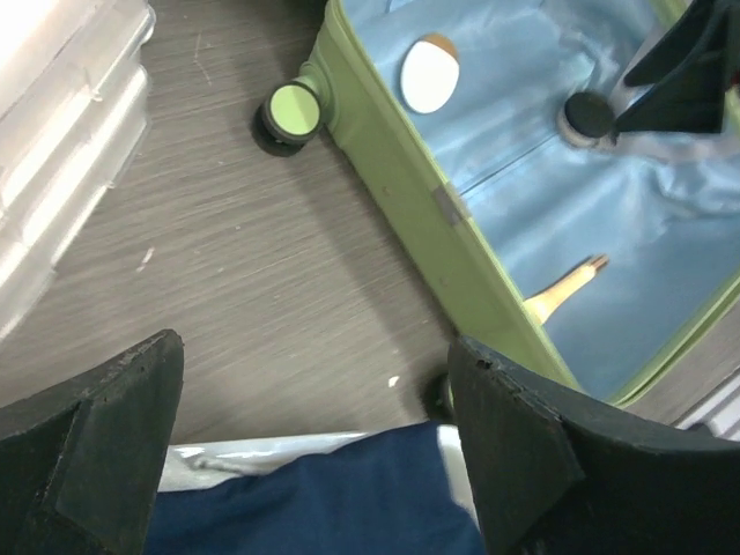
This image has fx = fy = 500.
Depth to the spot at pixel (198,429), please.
The spot at pixel (198,429) sits about 37.9 cm away.
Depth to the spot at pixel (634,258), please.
The spot at pixel (634,258) sits about 61.3 cm away.
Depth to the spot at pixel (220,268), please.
The spot at pixel (220,268) sits about 41.8 cm away.
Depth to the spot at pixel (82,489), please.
The spot at pixel (82,489) sits about 8.2 cm away.
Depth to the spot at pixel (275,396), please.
The spot at pixel (275,396) sits about 41.2 cm away.
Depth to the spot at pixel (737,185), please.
The spot at pixel (737,185) sits about 61.0 cm away.
